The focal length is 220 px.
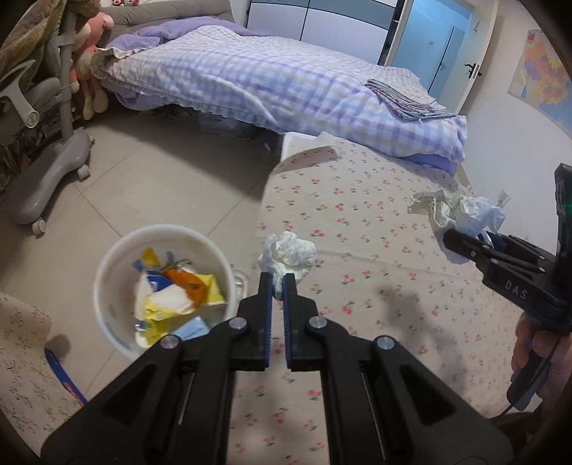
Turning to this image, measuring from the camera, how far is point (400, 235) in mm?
317

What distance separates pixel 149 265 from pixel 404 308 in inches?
14.28

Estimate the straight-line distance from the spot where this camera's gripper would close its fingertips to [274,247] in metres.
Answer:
0.02

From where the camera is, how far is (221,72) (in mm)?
549

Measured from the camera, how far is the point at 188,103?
2.160ft

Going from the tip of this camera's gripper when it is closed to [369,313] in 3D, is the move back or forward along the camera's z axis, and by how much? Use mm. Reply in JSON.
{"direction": "forward", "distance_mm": 98}

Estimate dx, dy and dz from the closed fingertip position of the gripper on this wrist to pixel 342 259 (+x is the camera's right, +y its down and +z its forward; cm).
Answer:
(8.4, 0.9, 14.0)

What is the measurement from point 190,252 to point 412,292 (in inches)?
12.78

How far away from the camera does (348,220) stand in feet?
1.03

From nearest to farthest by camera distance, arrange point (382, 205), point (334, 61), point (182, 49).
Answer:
1. point (382, 205)
2. point (182, 49)
3. point (334, 61)

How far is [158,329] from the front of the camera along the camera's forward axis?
8.32 inches

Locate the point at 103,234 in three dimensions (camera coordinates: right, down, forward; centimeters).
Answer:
(-56.3, 2.8, 55.1)

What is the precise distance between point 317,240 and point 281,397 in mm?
196

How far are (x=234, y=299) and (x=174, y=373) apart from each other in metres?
0.19

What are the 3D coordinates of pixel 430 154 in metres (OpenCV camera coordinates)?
(0.391, -0.181, 0.439)

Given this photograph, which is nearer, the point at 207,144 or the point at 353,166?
the point at 353,166

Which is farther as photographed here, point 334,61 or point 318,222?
point 334,61

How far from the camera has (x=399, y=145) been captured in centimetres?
42.7

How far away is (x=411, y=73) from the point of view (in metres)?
1.20

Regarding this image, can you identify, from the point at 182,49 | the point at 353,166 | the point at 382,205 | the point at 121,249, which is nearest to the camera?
the point at 121,249

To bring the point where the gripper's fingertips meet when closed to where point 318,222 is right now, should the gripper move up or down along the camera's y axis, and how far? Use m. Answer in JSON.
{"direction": "up", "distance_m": 0.039}

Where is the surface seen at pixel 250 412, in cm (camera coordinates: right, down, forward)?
(-2.6, 18.2, 15.5)

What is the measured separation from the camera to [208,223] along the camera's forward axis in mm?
652

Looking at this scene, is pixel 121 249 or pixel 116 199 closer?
pixel 121 249

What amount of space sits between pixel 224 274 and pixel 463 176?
2.00 meters

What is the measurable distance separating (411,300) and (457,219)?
0.15 meters

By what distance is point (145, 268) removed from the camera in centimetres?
28.6
